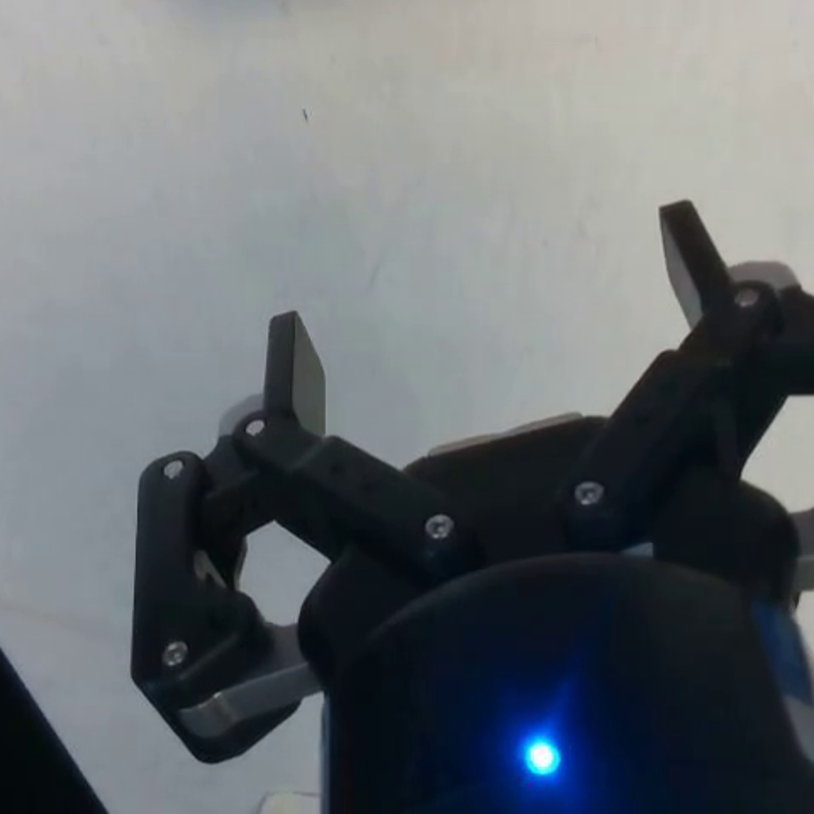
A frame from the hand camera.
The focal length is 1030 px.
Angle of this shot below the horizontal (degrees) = 53
